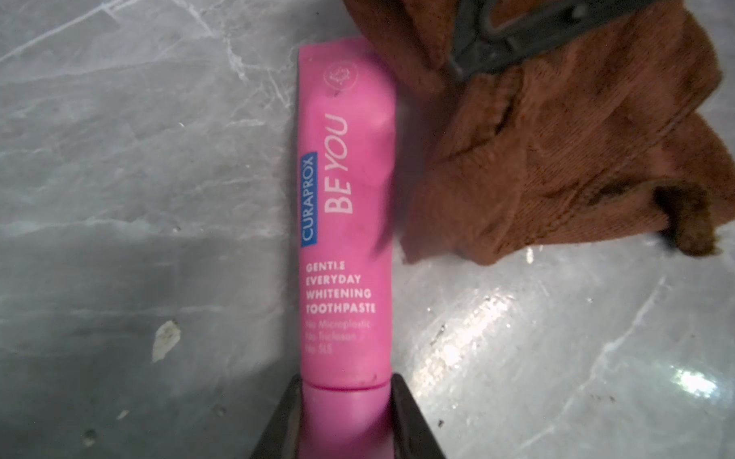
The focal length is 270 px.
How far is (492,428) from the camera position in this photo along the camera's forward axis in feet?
0.338

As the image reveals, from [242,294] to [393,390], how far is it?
63 millimetres

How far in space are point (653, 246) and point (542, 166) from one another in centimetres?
6.5

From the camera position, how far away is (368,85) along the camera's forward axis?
9.9 cm

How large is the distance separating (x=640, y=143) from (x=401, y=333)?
126 millimetres

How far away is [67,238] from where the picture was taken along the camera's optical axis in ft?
0.318

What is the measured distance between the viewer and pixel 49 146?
0.103 m

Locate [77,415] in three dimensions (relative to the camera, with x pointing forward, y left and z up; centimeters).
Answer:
(8.7, 10.0, -6.0)

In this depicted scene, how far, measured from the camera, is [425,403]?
0.333ft

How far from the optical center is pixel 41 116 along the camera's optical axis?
0.105 meters

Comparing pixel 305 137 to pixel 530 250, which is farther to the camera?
pixel 530 250

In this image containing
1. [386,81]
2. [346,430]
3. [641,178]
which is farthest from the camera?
[641,178]

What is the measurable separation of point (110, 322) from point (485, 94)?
0.484ft

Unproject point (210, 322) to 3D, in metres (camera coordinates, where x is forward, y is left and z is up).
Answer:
(0.098, 0.059, -0.033)

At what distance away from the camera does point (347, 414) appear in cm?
7.8

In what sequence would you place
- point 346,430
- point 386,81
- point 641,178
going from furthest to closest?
point 641,178, point 386,81, point 346,430

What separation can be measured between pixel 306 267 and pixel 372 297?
23 mm

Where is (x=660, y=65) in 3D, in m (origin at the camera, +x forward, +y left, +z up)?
(0.111, -0.112, 0.059)

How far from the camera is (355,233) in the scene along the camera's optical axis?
0.088 meters

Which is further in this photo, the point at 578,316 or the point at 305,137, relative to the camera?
the point at 578,316

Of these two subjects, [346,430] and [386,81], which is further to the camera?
[386,81]

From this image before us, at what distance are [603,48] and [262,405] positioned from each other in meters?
0.177

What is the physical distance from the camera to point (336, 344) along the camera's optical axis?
3.21 inches
